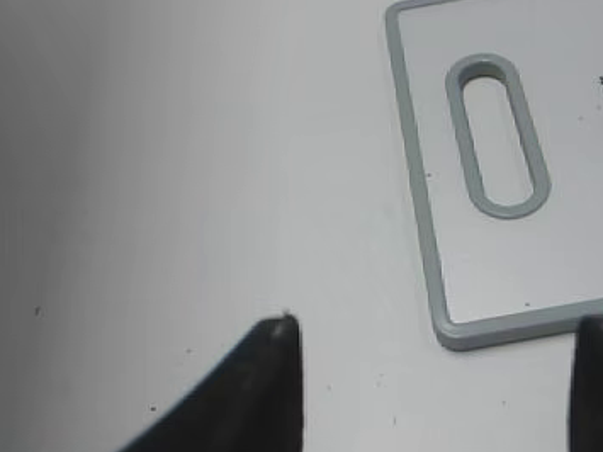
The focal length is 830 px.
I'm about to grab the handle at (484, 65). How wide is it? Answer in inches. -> Around 1.6 in across.
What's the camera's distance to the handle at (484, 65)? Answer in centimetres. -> Somewhere near 45.8 cm.
